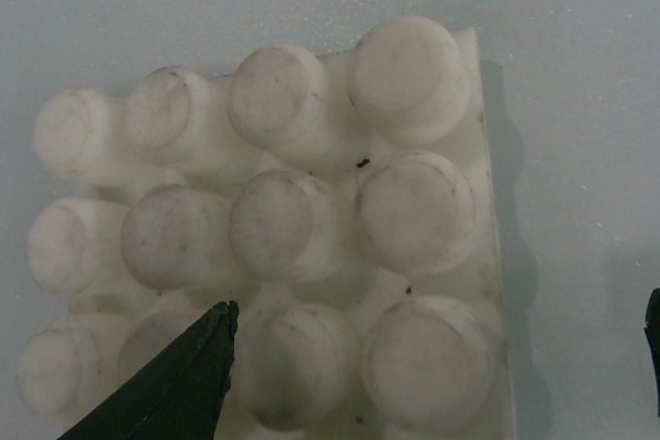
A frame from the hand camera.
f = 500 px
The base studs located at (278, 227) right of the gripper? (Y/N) N
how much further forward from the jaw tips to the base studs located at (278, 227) Looks like 0.018 m.
